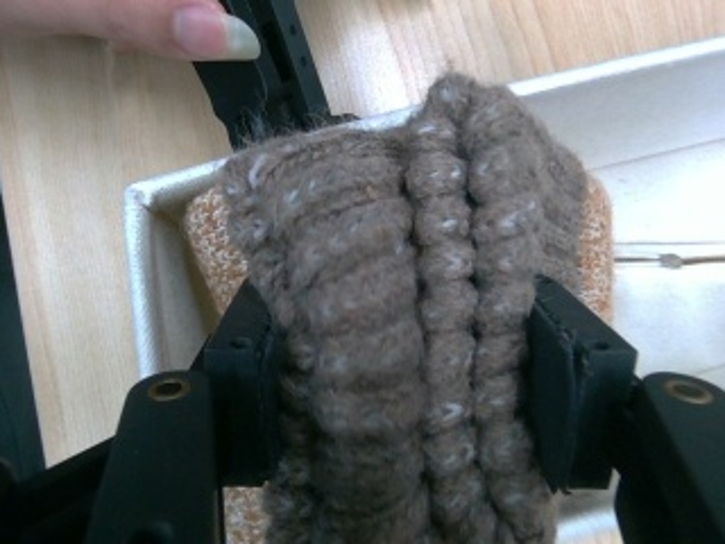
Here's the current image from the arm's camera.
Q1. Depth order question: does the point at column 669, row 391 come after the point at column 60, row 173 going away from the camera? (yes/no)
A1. no

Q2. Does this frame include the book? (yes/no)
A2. no

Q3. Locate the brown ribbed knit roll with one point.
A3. column 406, row 282

